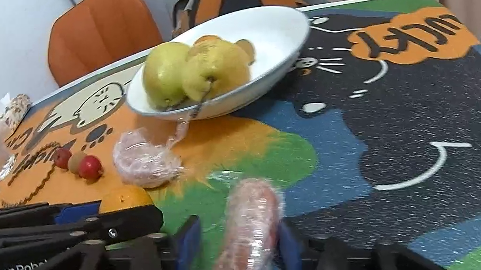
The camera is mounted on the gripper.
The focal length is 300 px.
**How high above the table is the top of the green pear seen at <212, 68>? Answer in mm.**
69

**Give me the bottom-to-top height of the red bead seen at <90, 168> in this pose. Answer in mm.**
22

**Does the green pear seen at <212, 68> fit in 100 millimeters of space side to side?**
Yes

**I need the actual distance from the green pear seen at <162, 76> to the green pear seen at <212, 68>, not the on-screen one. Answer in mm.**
74

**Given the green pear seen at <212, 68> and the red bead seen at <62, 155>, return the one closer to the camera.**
green pear

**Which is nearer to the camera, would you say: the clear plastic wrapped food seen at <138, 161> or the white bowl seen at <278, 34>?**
clear plastic wrapped food

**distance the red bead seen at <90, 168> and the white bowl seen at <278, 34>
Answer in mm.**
247

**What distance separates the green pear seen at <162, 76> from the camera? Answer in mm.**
266

